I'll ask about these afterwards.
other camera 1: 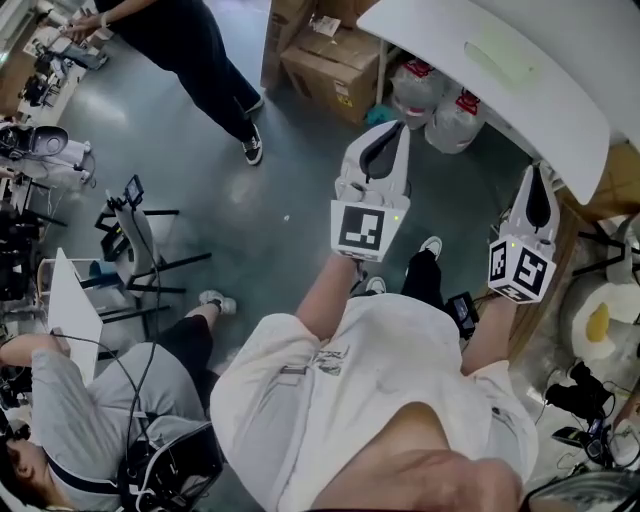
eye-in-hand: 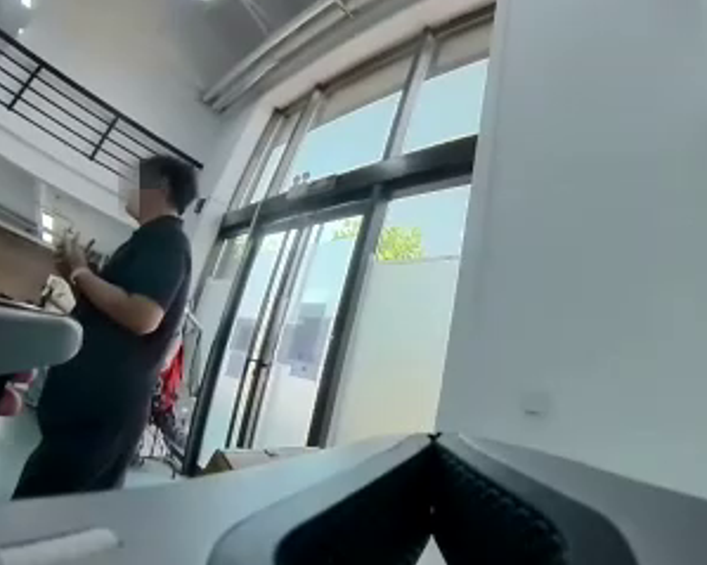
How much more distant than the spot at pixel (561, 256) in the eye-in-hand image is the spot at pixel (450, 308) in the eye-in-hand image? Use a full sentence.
The range offset of the spot at pixel (450, 308) in the eye-in-hand image beyond the spot at pixel (561, 256) in the eye-in-hand image is 0.63 meters.

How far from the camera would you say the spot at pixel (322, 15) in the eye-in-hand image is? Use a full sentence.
The spot at pixel (322, 15) in the eye-in-hand image lies at roughly 3.58 meters from the camera.

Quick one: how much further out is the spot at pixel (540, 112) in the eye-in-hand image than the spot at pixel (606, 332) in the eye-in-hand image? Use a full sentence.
Taking the spot at pixel (606, 332) in the eye-in-hand image as the reference, the spot at pixel (540, 112) in the eye-in-hand image is farther away by 0.46 meters.

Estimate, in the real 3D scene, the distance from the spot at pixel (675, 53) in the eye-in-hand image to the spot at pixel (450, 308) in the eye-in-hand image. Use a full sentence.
In the real scene, the spot at pixel (675, 53) in the eye-in-hand image and the spot at pixel (450, 308) in the eye-in-hand image are separated by 1.65 meters, point to point.

